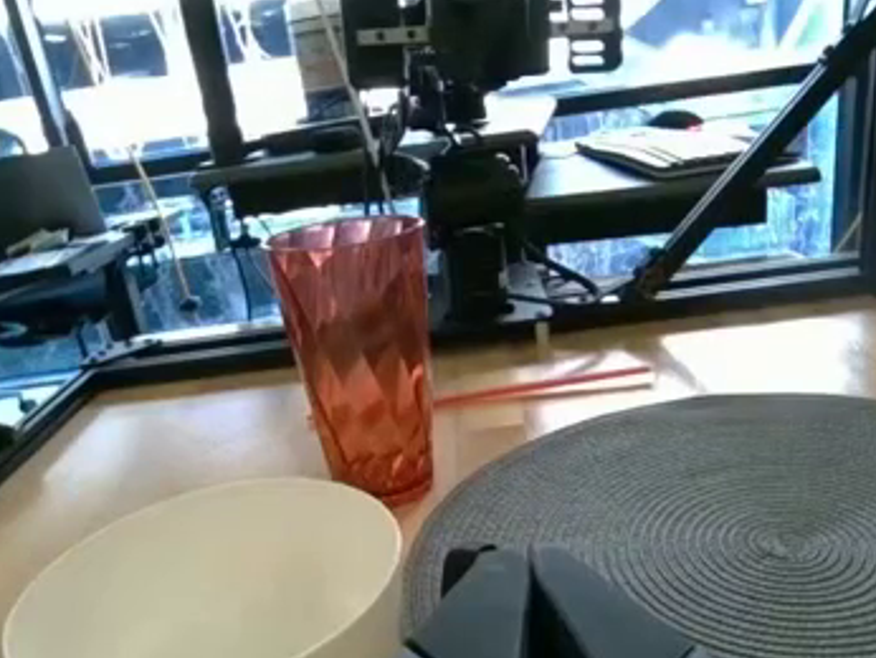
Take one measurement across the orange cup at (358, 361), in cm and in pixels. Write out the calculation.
True size ≈ 7.6 cm
Opposite edges: (300, 364), (429, 358)
Apparent size = sqrt((429 - 300)^2 + (364 - 358)^2) = 129 px
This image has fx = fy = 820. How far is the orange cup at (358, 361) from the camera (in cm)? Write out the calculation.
Distance = focal length * true size / apparent size = 820 * 7.6 / 129 = 48.3 cm
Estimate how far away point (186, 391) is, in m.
0.771
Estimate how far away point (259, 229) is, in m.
1.193
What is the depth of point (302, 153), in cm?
113.9
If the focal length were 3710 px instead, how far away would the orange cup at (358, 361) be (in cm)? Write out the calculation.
Distance = focal length * true size / apparent size = 3710 * 7.6 / 129 = 218.6 cm
